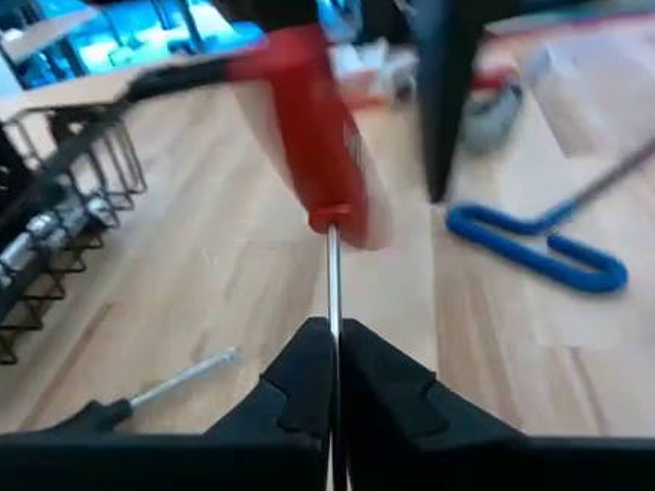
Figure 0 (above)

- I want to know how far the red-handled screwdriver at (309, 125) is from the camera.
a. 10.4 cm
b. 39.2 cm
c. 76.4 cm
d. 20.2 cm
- a
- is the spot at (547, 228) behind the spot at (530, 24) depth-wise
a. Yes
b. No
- b
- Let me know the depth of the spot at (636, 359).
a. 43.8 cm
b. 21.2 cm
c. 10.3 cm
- b
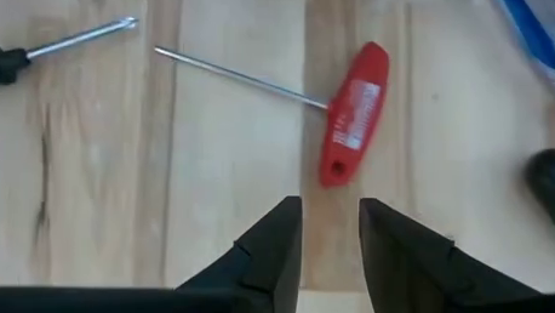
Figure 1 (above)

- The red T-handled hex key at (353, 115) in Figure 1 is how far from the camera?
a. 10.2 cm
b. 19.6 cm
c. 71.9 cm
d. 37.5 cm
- b
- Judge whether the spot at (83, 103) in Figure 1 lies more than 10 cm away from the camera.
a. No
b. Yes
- b
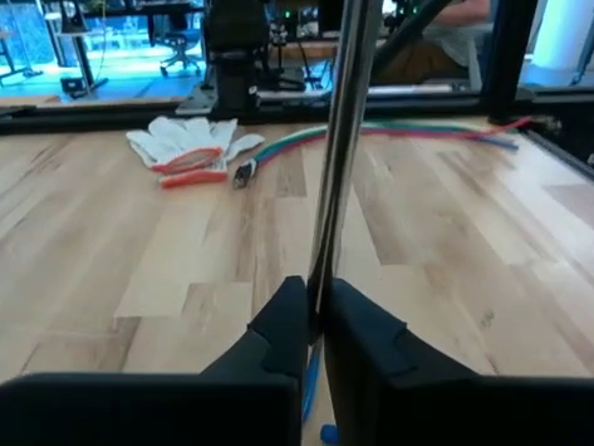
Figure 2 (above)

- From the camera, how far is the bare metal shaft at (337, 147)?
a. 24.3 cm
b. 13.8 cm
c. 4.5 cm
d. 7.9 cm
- d
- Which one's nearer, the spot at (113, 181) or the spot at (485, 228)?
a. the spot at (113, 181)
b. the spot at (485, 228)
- b
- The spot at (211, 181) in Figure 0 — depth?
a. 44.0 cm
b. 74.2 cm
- a
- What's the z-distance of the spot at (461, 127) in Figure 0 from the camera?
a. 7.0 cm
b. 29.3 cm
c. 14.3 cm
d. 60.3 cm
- c
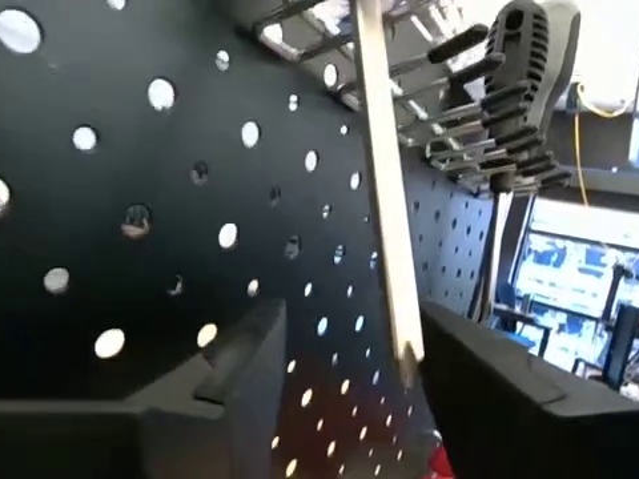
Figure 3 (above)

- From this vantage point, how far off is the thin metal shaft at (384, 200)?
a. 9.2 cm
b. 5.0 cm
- a
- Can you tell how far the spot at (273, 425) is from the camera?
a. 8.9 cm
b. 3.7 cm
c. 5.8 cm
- a
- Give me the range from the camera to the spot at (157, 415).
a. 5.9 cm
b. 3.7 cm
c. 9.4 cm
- b
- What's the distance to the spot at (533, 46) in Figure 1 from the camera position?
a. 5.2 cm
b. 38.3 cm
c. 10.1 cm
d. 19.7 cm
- d
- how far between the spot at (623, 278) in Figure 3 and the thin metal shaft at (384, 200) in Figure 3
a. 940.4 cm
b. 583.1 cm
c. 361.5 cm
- c
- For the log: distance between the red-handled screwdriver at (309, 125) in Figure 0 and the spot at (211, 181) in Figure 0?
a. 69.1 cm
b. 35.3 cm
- b
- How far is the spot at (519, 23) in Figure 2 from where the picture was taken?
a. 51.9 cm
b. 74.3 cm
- a
